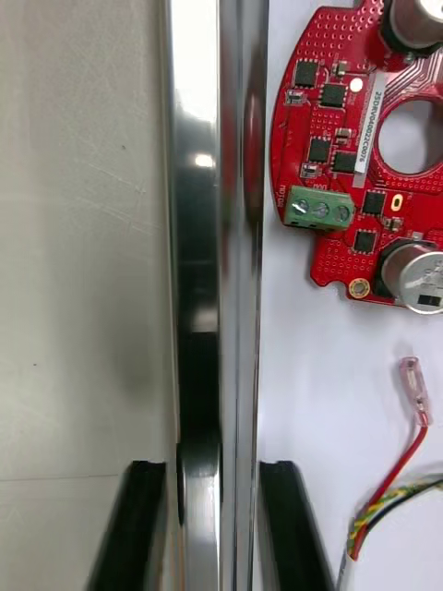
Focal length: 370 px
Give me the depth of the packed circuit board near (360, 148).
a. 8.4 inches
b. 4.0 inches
b. 4.0 inches
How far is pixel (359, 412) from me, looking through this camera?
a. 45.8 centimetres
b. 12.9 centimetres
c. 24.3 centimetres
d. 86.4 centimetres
b. 12.9 centimetres
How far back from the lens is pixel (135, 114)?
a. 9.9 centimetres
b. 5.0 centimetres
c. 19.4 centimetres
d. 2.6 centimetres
a. 9.9 centimetres
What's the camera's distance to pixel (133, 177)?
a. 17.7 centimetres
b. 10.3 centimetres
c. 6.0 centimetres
b. 10.3 centimetres
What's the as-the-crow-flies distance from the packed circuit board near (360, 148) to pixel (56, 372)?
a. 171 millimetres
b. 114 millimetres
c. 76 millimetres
b. 114 millimetres
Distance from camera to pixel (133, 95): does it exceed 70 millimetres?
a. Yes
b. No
a. Yes
